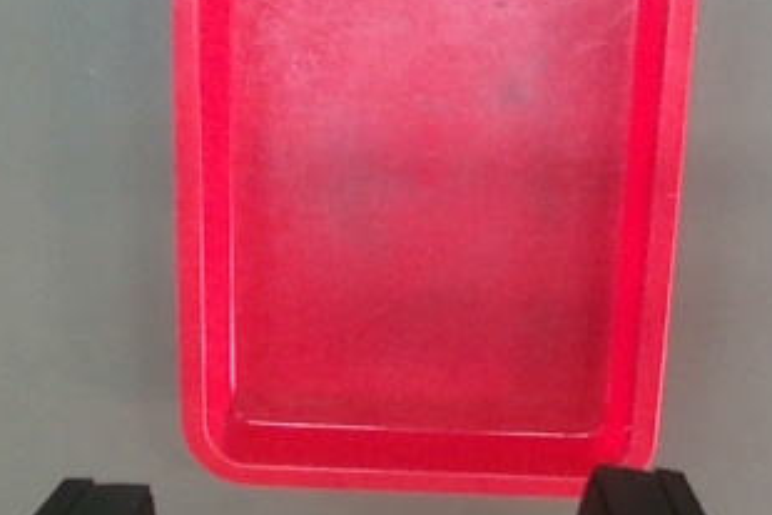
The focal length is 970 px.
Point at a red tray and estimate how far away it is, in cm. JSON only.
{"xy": [432, 70], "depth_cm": 52.1}
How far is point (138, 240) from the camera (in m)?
0.54
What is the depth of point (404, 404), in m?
0.56
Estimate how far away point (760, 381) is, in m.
0.56
